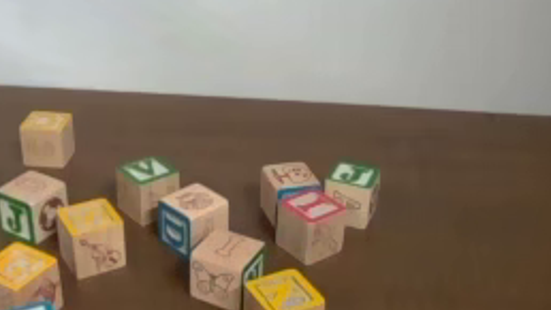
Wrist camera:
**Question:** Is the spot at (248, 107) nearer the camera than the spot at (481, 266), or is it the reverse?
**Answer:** The spot at (481, 266).

